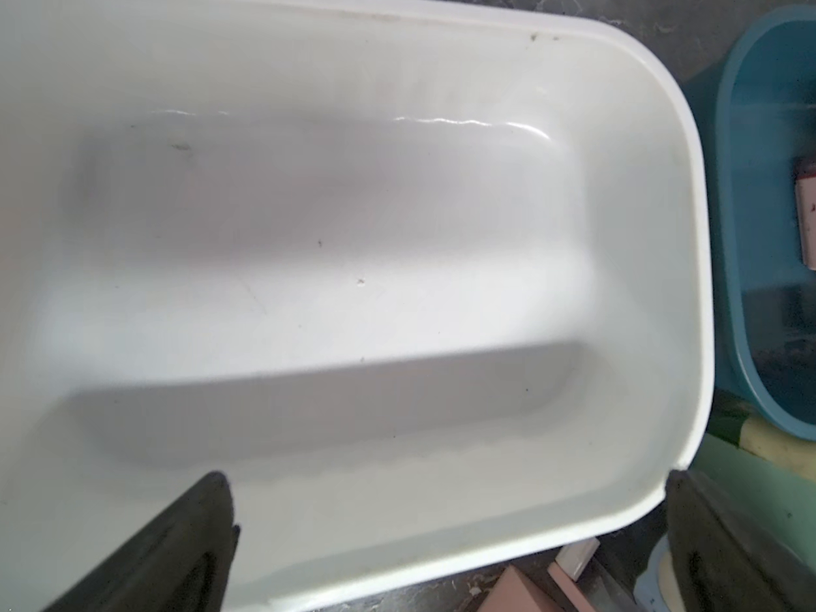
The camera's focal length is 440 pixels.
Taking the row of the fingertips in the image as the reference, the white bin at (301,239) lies above it.
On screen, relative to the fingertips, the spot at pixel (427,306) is higher.
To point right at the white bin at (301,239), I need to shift 59 millimeters left and 11 millimeters up.
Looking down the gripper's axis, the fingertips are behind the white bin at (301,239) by 103 millimeters.
